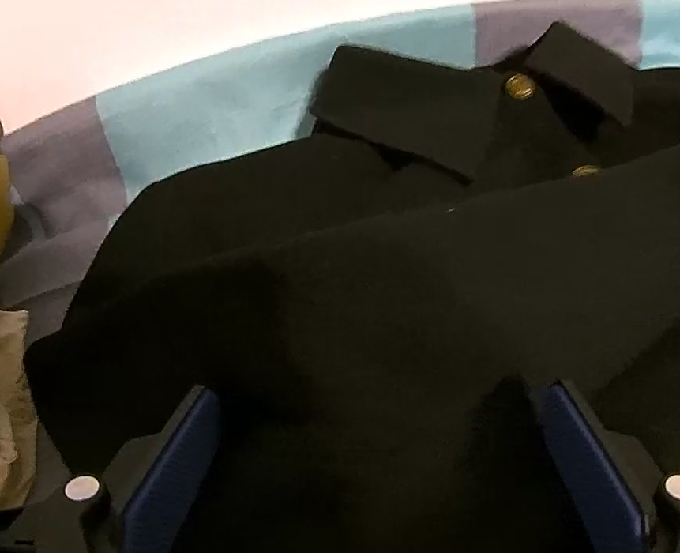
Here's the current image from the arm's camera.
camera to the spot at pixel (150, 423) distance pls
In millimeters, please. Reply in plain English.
In this image, the depth of the spot at pixel (150, 423) is roughly 145 mm.

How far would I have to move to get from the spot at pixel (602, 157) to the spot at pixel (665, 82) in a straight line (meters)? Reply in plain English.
The 3D distance between the spot at pixel (602, 157) and the spot at pixel (665, 82) comes to 0.088 m.

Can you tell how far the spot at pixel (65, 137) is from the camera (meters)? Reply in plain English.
From where the picture was taken, the spot at pixel (65, 137) is about 0.235 m away.

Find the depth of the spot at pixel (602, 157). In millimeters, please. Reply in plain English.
The spot at pixel (602, 157) has a depth from the camera of 202 mm.

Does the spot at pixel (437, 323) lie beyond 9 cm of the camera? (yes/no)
Yes.

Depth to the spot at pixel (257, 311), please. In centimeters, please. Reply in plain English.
The spot at pixel (257, 311) appears at a camera distance of 15.0 cm.

